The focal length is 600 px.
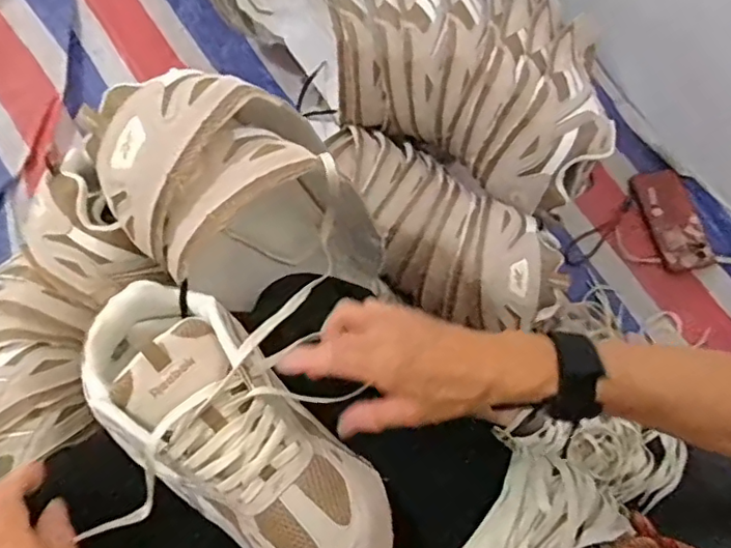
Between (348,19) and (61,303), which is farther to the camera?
(348,19)

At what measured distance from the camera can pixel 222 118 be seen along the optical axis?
427mm

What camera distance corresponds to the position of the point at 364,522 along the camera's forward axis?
1.294ft

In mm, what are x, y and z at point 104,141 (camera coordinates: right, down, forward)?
(-187, -95, 431)

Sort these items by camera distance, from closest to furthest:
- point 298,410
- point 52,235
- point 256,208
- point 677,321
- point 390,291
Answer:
point 298,410 < point 52,235 < point 256,208 < point 390,291 < point 677,321

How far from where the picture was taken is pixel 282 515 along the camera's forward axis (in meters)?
0.390

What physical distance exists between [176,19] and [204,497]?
2.757 feet

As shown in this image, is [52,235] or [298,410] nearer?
[298,410]

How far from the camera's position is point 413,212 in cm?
68.9

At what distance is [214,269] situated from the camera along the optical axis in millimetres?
512

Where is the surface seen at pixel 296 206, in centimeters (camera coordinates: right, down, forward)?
(-6.6, -6.3, 56.8)

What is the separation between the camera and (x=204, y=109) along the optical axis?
423 mm

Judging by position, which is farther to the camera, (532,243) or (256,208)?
(532,243)

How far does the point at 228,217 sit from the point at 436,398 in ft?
0.640

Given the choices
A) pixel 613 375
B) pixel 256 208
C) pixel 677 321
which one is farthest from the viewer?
pixel 677 321

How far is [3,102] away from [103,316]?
2.205ft

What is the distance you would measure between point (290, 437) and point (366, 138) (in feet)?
1.438

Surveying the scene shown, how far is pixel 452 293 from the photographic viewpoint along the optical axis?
66.5 centimetres

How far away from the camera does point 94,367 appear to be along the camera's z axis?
42.5 centimetres

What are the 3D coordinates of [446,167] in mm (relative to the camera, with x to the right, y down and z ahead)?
(97, -128, 727)

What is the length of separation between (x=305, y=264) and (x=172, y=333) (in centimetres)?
20.2

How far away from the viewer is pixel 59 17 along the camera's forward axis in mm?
985

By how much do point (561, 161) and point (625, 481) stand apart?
15.10 inches
